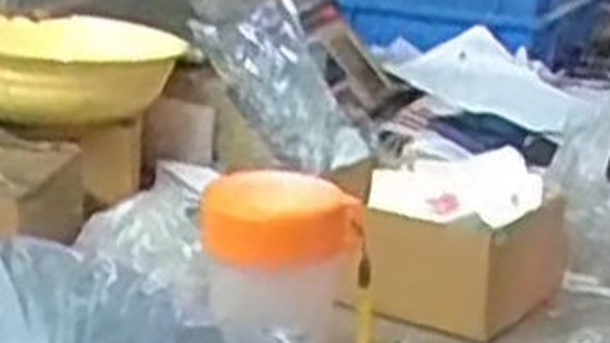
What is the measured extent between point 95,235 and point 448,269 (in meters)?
0.221

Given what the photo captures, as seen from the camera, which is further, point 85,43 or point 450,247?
point 85,43

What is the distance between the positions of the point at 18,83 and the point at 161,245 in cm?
22.3

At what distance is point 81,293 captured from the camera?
1.546 feet

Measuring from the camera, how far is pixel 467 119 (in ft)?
4.196

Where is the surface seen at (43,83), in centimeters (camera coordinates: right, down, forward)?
(-18.8, -6.3, 95.7)

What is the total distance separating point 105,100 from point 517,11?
73.4cm

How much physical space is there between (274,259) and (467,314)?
19.6 cm

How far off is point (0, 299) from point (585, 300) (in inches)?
19.21

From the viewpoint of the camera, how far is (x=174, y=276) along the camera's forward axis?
2.558ft

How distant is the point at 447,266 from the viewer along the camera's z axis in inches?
31.54

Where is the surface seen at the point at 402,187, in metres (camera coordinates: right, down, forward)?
(0.068, 0.011, 0.918)

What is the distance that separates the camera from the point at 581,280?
883 millimetres

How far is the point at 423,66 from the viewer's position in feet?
4.635

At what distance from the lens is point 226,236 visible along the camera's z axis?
2.092 feet

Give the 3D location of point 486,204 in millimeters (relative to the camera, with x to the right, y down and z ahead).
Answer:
(123, 22, 892)

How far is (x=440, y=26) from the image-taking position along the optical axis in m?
1.645

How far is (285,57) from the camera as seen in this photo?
1114mm

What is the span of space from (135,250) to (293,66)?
36.4 centimetres
